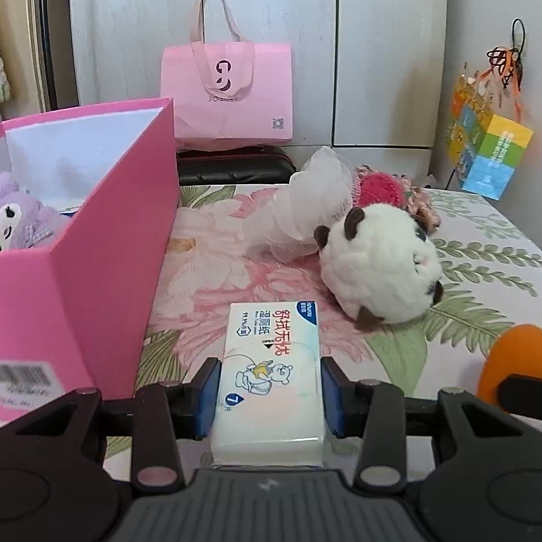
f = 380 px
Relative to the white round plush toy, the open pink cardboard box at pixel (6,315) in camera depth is closer.
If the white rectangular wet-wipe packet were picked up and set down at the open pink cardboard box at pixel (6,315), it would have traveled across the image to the left.
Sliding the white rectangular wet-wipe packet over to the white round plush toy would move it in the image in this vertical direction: up.
